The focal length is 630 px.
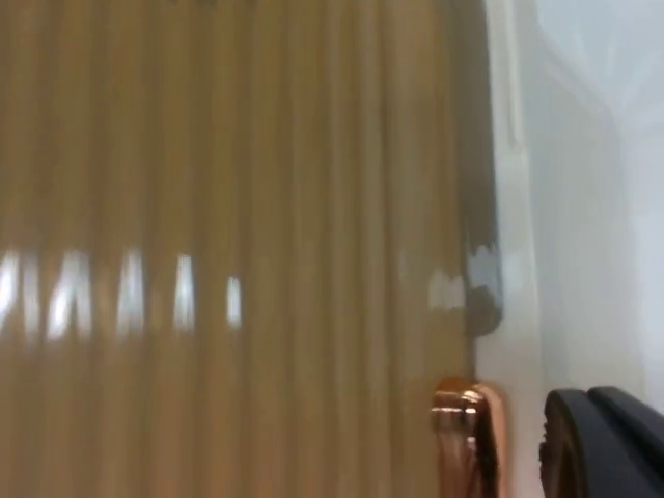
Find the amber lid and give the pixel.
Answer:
(228, 250)

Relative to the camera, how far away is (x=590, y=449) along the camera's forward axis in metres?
0.116

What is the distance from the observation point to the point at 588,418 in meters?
0.125

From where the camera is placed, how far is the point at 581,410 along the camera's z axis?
0.128m

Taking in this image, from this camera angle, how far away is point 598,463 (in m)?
0.113

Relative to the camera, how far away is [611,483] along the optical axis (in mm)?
108

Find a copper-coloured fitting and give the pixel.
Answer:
(468, 425)
